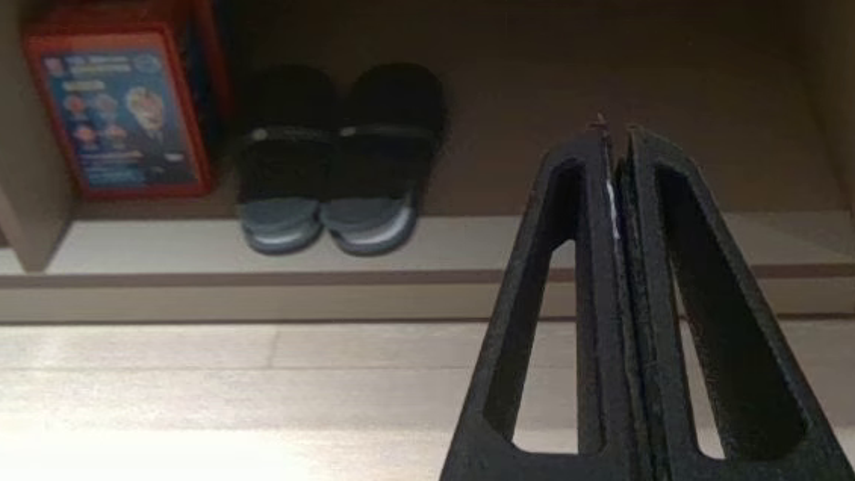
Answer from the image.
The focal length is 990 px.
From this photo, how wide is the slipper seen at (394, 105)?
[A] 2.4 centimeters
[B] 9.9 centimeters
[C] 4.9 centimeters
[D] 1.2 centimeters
[B]
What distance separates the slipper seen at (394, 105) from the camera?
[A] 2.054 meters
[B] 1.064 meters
[B]
